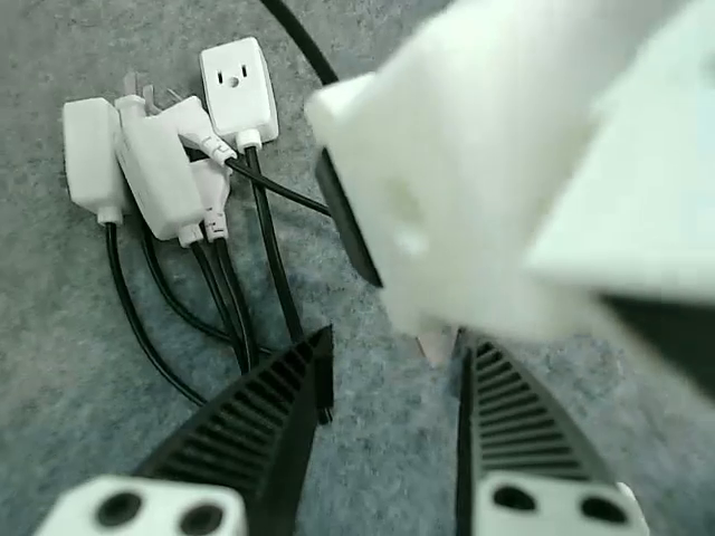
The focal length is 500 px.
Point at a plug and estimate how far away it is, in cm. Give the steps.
Location: (235, 69)
Endpoints: (208, 103), (272, 87)
Apparent span = √((272 - 208)² + (103 - 87)²) = 66 px
Physical span ≈ 3.1 cm
Distance = focal length · physical span / apparent span = 500 · 3.1 / 66 = 23.5 cm
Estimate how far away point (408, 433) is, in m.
0.198
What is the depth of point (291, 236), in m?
0.229
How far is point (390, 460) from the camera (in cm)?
19.6
